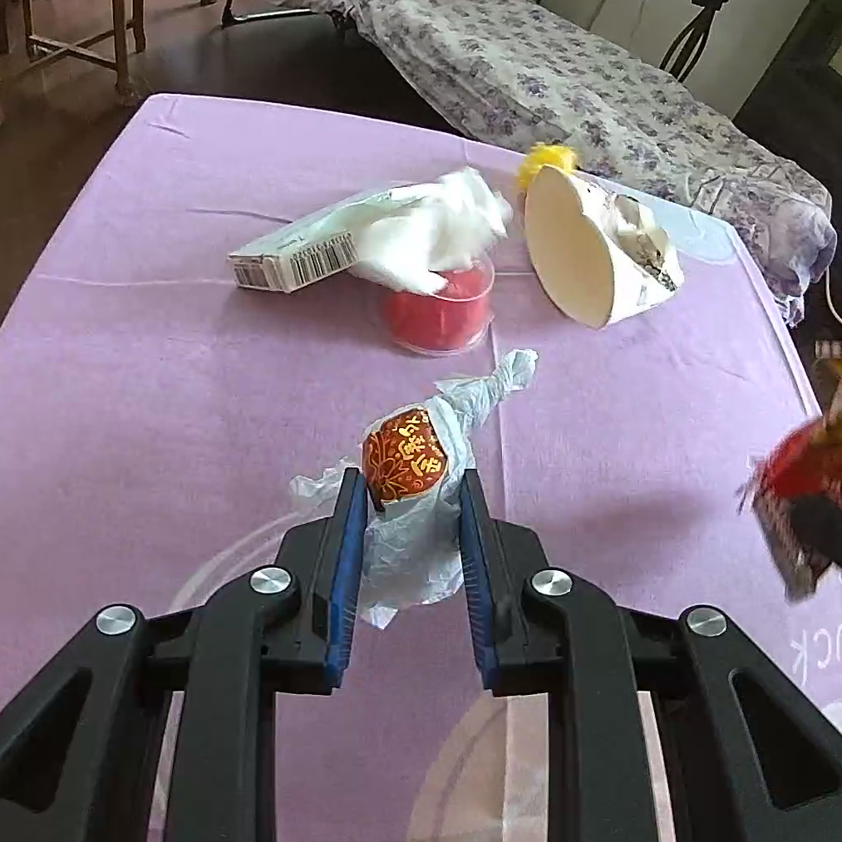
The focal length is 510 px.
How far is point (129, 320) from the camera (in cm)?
19.2
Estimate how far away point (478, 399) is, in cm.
13.9
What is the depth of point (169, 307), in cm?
20.0
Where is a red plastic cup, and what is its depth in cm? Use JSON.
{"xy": [450, 321], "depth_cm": 21.0}
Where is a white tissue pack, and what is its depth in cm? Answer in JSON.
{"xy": [394, 238], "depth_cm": 18.3}
